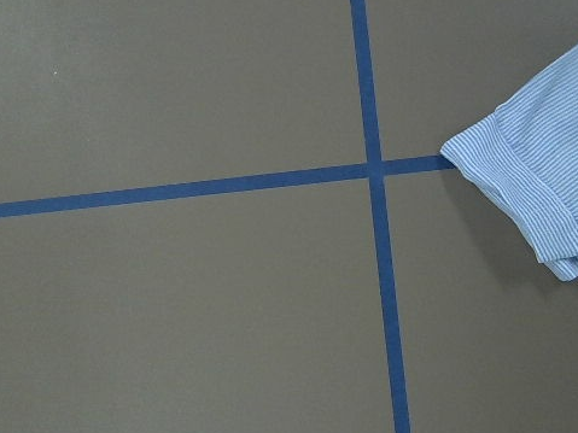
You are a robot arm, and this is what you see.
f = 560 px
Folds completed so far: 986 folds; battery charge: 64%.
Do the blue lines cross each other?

Yes, they cross.

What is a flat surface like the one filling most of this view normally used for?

It is normally used for putting things on.

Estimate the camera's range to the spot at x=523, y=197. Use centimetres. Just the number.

34.2

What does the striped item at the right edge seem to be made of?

Thin woven fabric

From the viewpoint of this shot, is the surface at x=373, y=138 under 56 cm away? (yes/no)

yes

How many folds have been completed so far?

986 folds

